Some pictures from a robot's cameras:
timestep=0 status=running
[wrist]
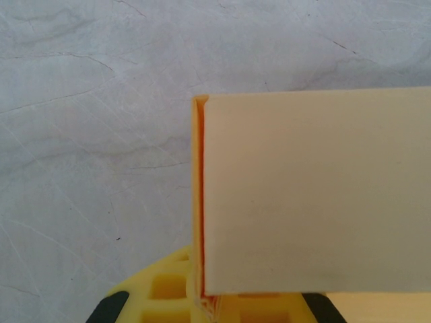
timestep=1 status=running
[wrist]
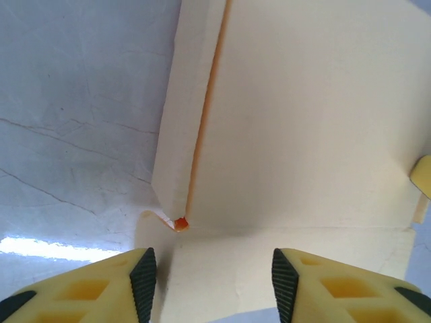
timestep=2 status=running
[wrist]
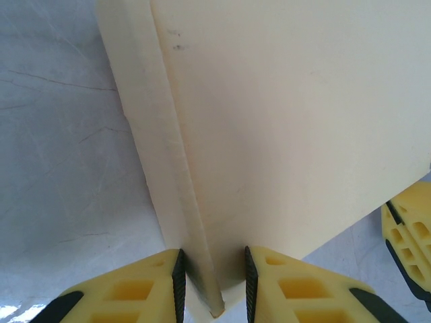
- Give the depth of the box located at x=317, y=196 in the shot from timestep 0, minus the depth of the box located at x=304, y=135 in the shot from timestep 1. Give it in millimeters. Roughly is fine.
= -46
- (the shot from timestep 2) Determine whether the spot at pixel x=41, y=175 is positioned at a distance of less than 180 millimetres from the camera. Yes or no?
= Yes
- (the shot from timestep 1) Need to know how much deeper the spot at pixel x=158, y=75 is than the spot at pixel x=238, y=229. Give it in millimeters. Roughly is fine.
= 25
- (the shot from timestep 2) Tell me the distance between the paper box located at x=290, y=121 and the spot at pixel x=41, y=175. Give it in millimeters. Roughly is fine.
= 87
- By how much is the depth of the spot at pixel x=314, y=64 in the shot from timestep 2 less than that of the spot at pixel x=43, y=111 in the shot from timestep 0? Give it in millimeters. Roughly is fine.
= 90
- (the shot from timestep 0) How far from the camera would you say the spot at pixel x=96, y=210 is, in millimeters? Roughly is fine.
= 154
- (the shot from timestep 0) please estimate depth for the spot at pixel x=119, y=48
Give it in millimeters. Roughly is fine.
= 197
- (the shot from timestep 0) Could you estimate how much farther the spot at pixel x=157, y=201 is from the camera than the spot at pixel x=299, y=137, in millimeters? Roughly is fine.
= 98
